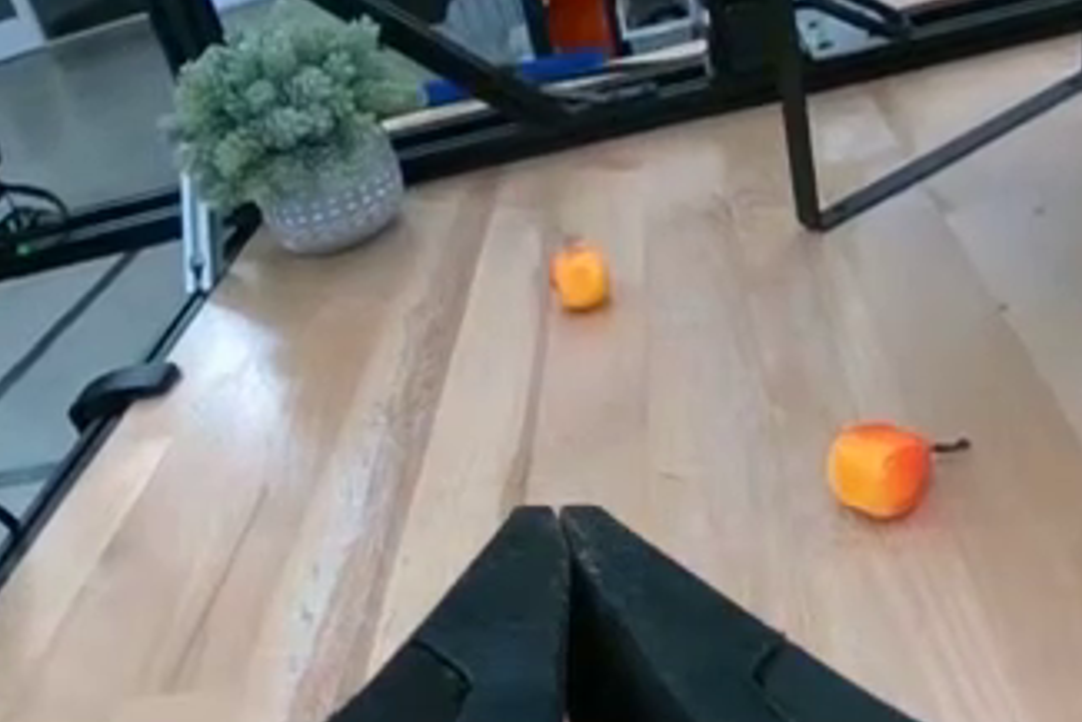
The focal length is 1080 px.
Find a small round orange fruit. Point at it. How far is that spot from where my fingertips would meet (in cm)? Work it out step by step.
Where the fingertips would meet: pixel (551, 551), depth ≈ 10.9 cm
Small round orange fruit: pixel (877, 457), depth ≈ 33.3 cm
Ahead = object depth − fingertip depth = 33.3 − 10.9 = 22.4 cm
Right of the fingertips ≈ 12.3 cm
Down from the fingertips ≈ 0.9 cm
Straight-line distance = √(ahead² + right² + down²) = √(22.4² + 12.3² + 0.9²) = 25.6 cm
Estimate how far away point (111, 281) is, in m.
3.450
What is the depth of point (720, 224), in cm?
56.2
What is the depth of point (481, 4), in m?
2.895
